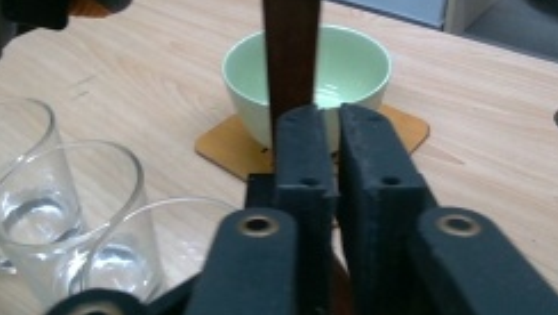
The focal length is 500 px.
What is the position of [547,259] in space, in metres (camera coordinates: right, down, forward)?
(0.161, 0.060, 0.300)

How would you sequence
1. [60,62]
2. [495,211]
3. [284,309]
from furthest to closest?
[60,62], [495,211], [284,309]

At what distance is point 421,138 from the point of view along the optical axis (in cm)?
38.4

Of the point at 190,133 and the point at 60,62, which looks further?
the point at 60,62

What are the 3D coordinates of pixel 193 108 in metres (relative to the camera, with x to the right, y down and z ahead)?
(-0.075, -0.044, 0.436)

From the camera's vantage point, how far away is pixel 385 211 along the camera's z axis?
7.5 cm

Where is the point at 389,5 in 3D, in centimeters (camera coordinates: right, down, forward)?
(39.6, -54.3, 172.2)

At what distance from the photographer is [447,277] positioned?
2.47 inches

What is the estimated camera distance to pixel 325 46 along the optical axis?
40.0 cm

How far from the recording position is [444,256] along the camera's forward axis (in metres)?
0.07

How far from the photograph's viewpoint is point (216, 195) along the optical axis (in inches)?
13.92

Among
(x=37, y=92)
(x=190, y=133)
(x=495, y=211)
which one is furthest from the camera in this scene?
(x=37, y=92)

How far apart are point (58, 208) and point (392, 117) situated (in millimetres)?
257

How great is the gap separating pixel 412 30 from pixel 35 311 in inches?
16.93

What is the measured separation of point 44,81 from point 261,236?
478 mm

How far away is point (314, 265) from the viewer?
0.255 ft

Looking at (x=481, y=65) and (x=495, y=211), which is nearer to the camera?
(x=495, y=211)

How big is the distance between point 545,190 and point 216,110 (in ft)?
0.86

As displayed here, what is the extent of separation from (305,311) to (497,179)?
311 millimetres

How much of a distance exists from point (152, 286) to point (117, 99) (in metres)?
0.24

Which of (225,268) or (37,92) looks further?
(37,92)

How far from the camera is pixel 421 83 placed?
1.470ft

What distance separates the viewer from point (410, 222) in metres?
0.08
